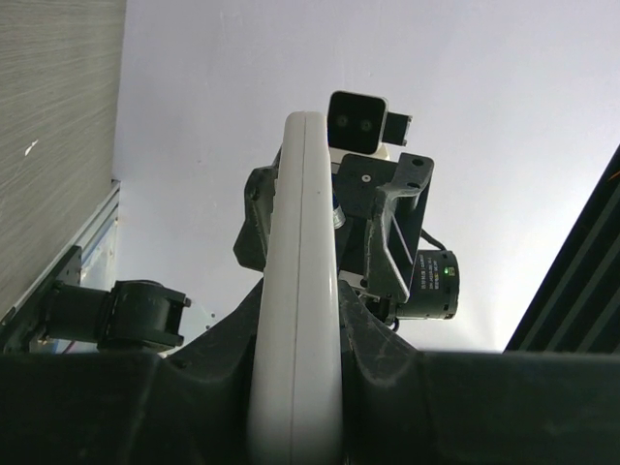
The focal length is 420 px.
(1) How big is the depth gap between pixel 447,333 and pixel 261,90 in centimetres? Format: JSON
Solution: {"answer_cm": 31.4}
(2) Not the pixel distance, the real one: how far is pixel 88,77 from pixel 307,444 in centimetres? Format: JSON
Solution: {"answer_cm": 55.0}
(3) Would pixel 451,121 be farther from the viewpoint than pixel 88,77? Format: JSON
Solution: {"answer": true}
(4) Camera-to-pixel 40,296 range in centimetres? Format: JSON
Solution: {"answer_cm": 45.0}
(5) Please tell me the depth of pixel 307,444 as seen from the camera. Answer in centimetres. Format: JSON
Solution: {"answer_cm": 6.6}
(6) Please give distance of pixel 40,296 from pixel 451,121. Answer in centimetres. Format: JSON
Solution: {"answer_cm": 69.0}
